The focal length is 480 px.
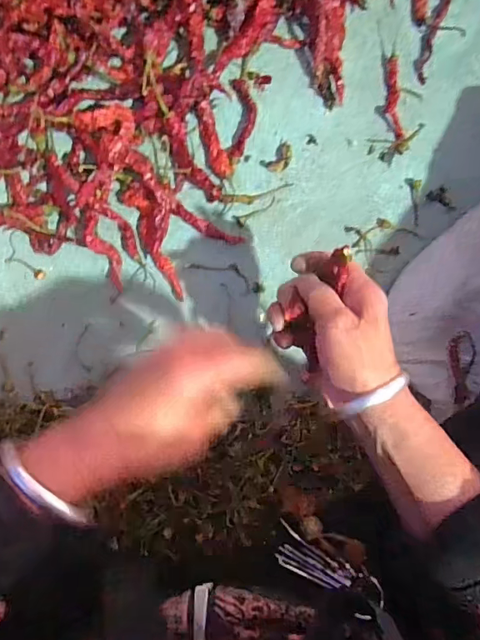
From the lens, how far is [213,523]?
407 millimetres

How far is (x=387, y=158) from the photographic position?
0.475 m

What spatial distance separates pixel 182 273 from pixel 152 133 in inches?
5.17

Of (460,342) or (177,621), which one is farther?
(460,342)

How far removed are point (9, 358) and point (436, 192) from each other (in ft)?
1.442

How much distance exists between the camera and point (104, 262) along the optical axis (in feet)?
1.455

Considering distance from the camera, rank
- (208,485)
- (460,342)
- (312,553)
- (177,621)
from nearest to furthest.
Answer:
(177,621), (312,553), (208,485), (460,342)

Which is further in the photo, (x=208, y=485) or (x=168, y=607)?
(x=208, y=485)

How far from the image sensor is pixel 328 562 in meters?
0.342

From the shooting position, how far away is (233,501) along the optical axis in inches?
16.21

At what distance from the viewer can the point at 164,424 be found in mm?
278

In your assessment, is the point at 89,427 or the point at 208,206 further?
the point at 208,206

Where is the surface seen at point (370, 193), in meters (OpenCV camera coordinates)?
(0.129, -0.125, 0.473)

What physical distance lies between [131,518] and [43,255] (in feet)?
0.807

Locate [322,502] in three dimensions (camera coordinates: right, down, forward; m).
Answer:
(0.073, 0.161, 0.423)

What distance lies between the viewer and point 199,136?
46.1cm

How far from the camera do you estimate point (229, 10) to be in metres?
0.438

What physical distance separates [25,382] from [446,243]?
41.3cm

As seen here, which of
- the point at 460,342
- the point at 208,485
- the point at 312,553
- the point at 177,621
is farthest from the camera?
the point at 460,342

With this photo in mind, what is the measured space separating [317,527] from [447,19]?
1.644ft

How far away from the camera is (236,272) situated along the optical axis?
0.456 metres

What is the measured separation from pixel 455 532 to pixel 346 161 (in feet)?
1.113

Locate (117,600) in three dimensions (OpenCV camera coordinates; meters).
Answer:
(-0.098, 0.225, 0.384)
